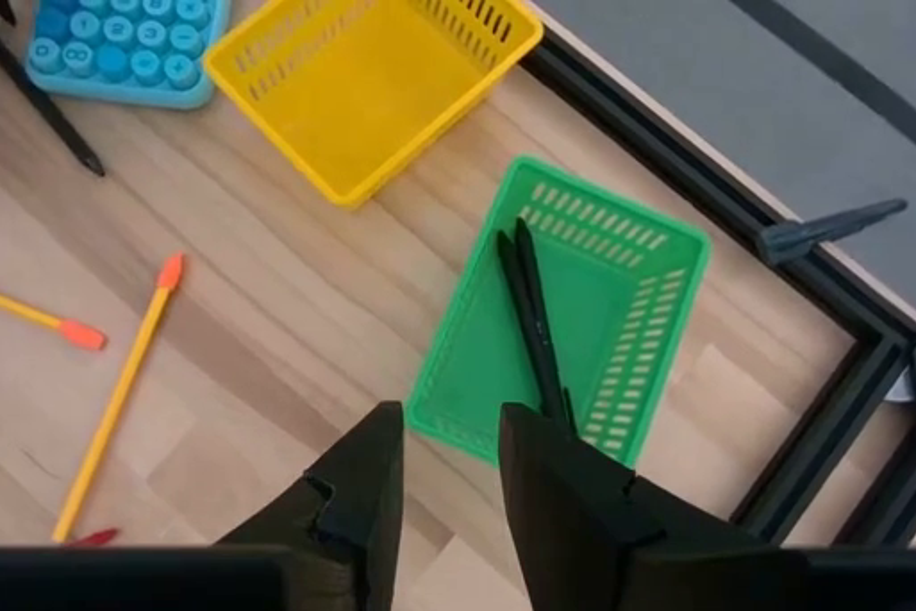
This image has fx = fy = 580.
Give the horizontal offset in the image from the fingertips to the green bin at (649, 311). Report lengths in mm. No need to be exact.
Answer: Around 128 mm to the right.
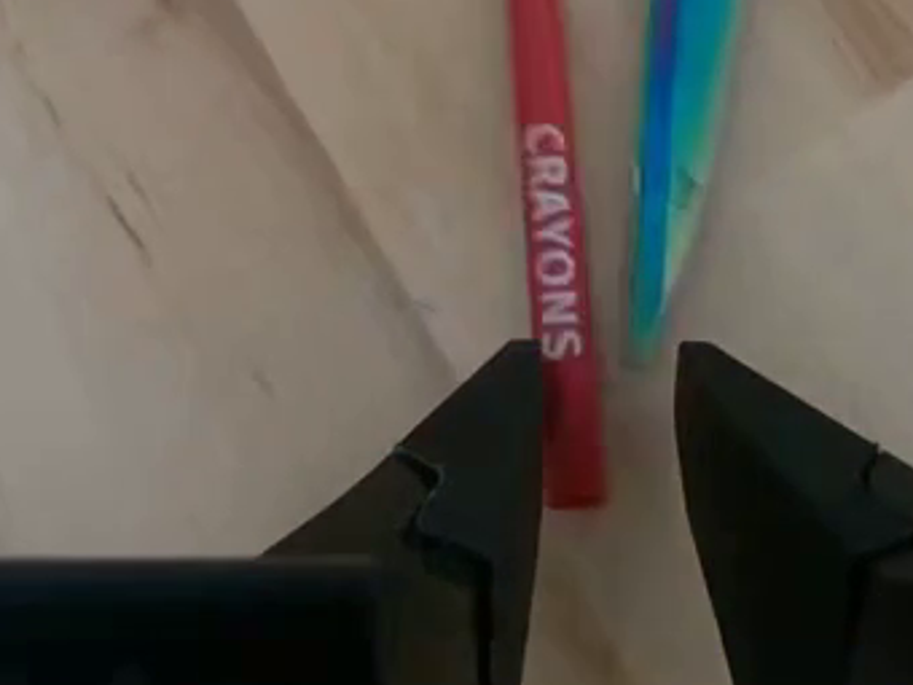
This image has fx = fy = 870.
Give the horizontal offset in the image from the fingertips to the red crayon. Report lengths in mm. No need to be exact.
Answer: Around 8 mm to the left.
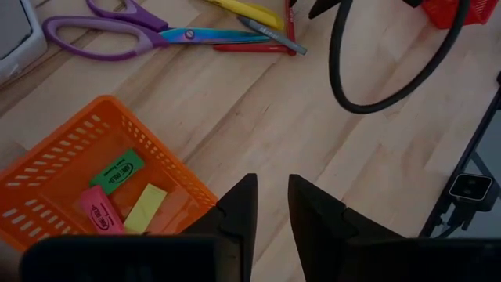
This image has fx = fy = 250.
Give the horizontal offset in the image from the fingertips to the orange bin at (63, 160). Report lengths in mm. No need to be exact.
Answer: Around 168 mm to the left.
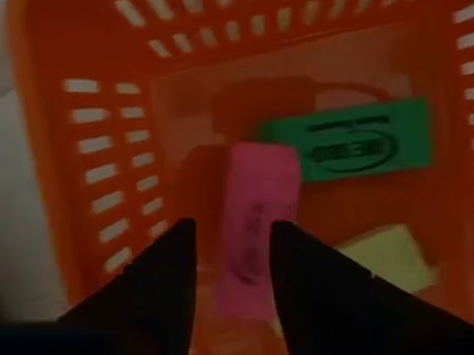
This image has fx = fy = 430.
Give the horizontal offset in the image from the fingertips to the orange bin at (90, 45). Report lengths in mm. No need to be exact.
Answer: Around 35 mm to the left.
